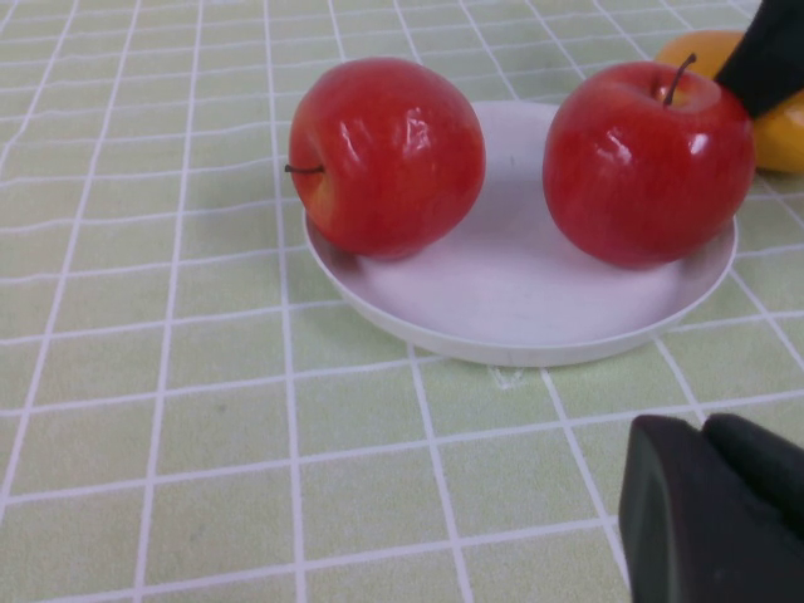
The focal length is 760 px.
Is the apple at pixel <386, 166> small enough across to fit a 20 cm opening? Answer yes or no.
yes
